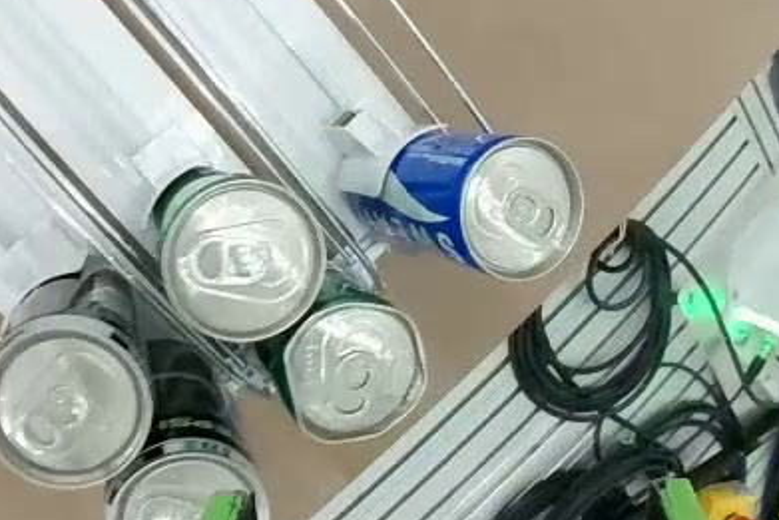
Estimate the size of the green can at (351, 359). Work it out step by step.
True size ≈ 4.9 cm
Opposite edges: (296, 416), (400, 311)
Size in pixels = √((400 - 296)² + (416 - 311)²) = 148 px
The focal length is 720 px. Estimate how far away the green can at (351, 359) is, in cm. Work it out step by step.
Depth = focal length × true size / size in pixels = 720 × 4.9 / 148 = 23.8 cm
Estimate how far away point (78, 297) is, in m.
0.244
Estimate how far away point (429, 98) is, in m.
0.380
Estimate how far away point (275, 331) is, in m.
0.228
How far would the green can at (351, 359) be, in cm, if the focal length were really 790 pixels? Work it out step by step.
Depth = focal length × true size / size in pixels = 790 × 4.9 / 148 = 26.2 cm
